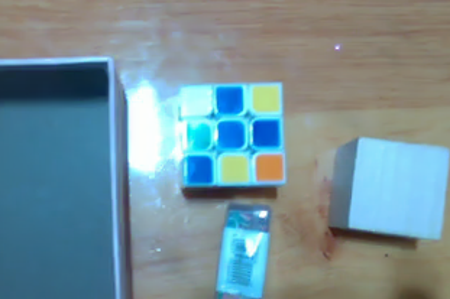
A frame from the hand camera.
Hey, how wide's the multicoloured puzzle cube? about 5.4 centimetres
